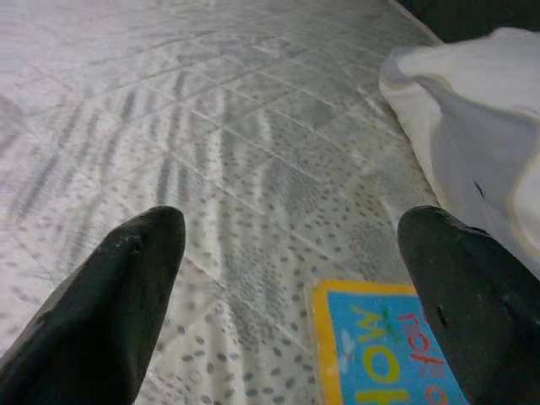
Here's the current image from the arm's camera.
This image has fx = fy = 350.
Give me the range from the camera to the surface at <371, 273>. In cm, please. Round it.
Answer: 36cm.
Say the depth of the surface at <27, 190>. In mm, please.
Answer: 382mm.
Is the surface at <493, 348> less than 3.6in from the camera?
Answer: Yes.
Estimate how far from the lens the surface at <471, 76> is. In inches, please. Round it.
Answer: 17in.
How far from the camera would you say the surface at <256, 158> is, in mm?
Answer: 464mm.
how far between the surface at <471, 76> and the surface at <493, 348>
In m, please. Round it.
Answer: 0.46m.
